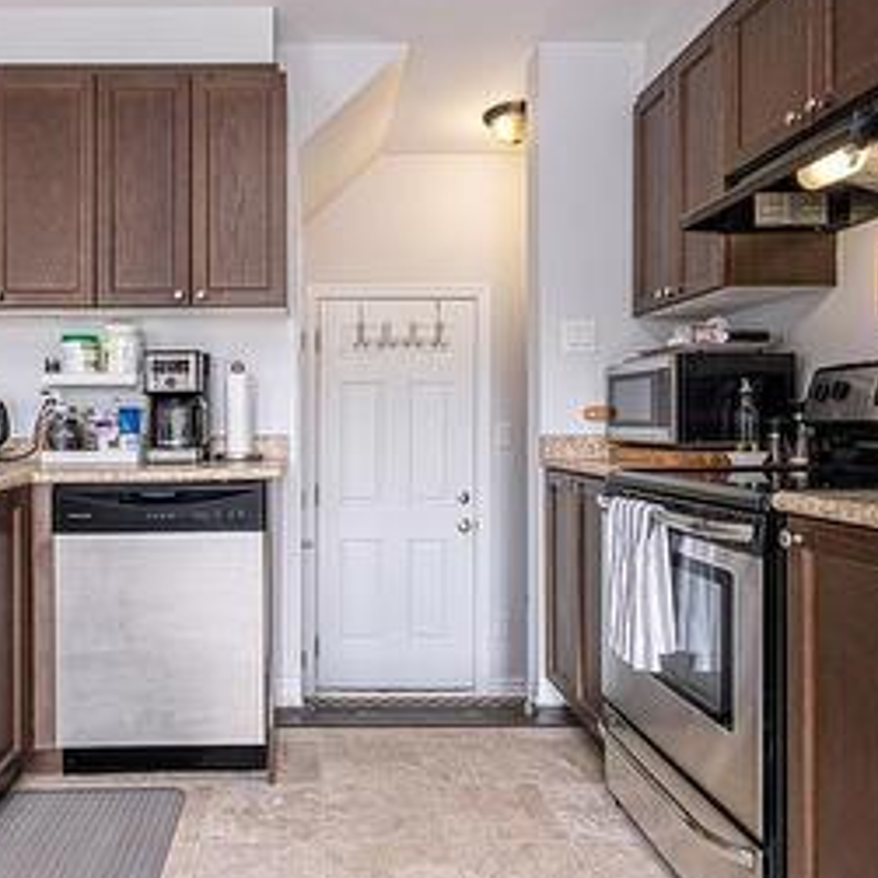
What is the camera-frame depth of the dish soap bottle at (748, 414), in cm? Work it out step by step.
Edge pixels: (747, 378), (747, 451)
Real size across the view ≈ 23.2 cm
Apparent size = 451 - 378 = 73 px
Focal length ≈ 920 px
Depth = focal length · real size / apparent size = 920 · 23.2 / 73 = 292.4 cm
